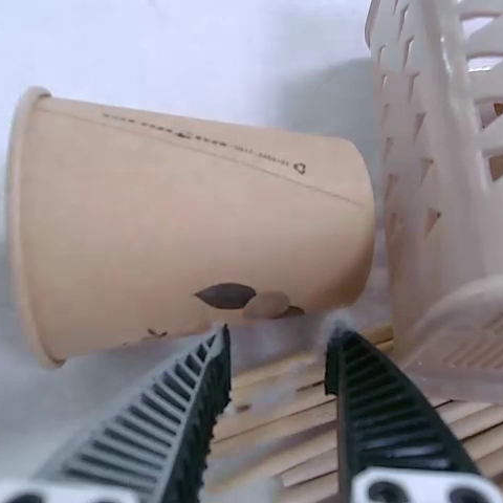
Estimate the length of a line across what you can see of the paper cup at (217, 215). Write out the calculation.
Physical size ~ 8.3 cm
Edges: (8, 230), (373, 205)
Apparent size = sqrt((373 - 8)**2 + (230 - 205)**2) = 366 px
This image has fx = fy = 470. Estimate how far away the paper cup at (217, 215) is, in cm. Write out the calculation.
Depth = focal length * physical size / apparent size = 470 * 8.3 / 366 = 10.7 cm
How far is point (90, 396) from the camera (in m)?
0.145
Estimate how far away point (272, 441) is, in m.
0.140
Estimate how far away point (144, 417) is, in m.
0.095
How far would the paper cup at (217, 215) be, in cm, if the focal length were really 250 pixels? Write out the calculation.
Depth = focal length * physical size / apparent size = 250 * 8.3 / 366 = 5.7 cm
